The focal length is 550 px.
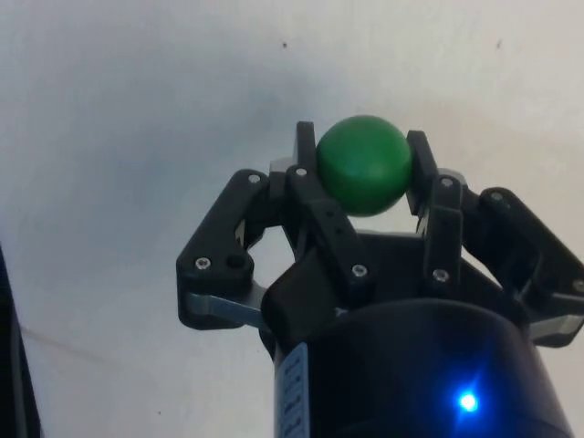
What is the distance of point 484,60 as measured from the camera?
0.997 feet

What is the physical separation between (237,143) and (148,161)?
0.193 ft

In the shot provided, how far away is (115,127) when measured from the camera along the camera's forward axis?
335 mm

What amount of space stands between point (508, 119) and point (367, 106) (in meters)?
0.084

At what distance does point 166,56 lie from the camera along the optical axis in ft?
0.996

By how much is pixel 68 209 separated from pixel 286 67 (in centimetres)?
18.2

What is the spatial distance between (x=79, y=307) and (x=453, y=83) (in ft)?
1.078

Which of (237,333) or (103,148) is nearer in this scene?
(103,148)

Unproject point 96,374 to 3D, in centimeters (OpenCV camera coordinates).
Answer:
(-18.2, 13.4, 51.5)

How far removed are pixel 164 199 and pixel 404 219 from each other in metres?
0.164

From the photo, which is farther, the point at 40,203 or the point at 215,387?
the point at 215,387

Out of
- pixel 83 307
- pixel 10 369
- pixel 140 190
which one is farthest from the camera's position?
pixel 10 369

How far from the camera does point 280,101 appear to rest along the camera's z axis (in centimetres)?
32.2

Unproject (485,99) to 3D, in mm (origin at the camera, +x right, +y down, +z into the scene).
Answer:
(110, -74, 320)

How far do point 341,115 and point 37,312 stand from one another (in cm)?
30.0

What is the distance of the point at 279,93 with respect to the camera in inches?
12.52

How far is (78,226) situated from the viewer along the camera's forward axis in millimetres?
390

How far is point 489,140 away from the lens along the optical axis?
13.34 inches

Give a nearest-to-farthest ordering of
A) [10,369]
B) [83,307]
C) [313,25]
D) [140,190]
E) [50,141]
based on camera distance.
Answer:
1. [313,25]
2. [50,141]
3. [140,190]
4. [83,307]
5. [10,369]

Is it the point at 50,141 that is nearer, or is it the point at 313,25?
the point at 313,25

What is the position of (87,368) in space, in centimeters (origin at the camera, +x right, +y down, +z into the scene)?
(-18.8, 12.7, 50.9)

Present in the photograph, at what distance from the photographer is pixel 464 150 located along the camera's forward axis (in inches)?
13.53

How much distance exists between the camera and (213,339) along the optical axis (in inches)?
18.83
